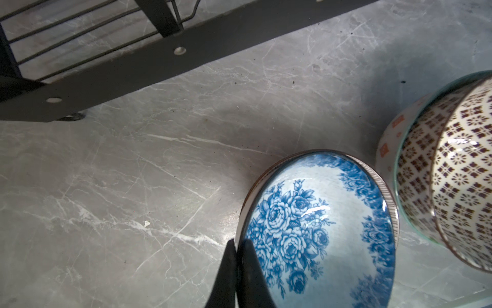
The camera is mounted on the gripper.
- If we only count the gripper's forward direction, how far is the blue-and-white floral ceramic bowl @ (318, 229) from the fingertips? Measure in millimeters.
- 45 mm.
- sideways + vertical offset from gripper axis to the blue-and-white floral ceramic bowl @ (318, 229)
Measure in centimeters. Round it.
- 7 cm right, then 4 cm down.
